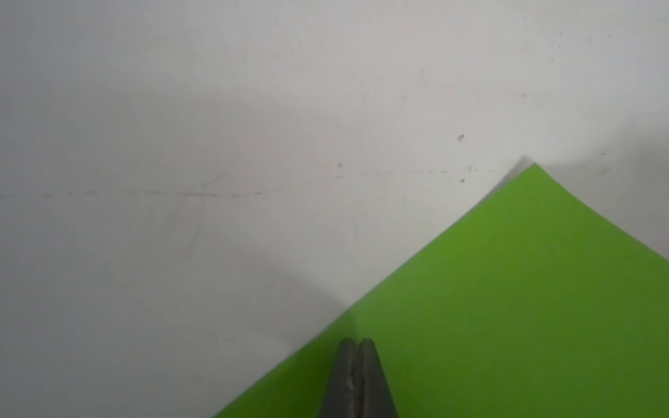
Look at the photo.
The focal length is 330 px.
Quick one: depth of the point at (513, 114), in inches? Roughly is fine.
5 inches from the camera.
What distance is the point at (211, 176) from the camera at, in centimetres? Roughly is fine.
Depth: 9 centimetres.
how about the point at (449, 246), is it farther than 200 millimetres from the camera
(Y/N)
N
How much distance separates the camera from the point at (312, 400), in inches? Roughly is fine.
Estimated at 4 inches.
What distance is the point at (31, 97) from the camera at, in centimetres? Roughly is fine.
It's 7 centimetres away.
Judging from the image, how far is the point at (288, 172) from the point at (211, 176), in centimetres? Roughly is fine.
Just about 2 centimetres.
